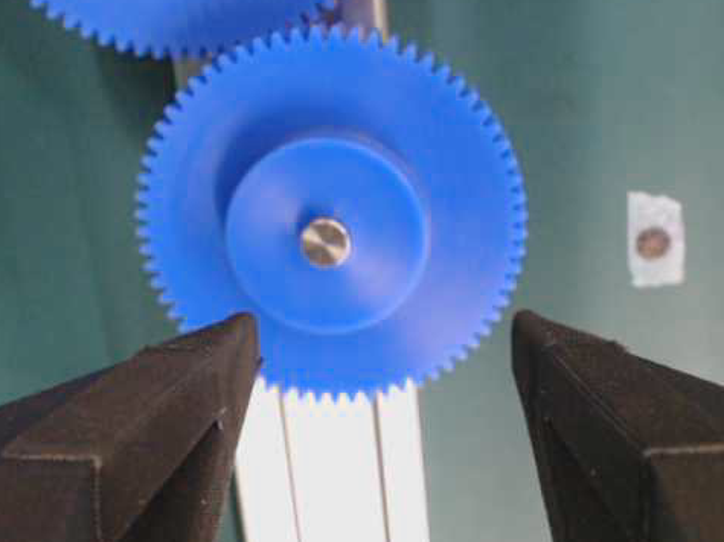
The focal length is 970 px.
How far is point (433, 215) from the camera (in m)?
0.252
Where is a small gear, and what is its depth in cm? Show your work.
Location: (331, 181)
Edge pixels: (137, 211), (525, 211)
Span in pixels = 525 - 137 = 388 px
Physical span: about 10.2 cm
Depth = focal length * physical span / span in pixels = 970 * 10.2 / 388 = 25.5 cm
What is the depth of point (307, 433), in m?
0.335
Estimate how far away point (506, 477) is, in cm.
35.7
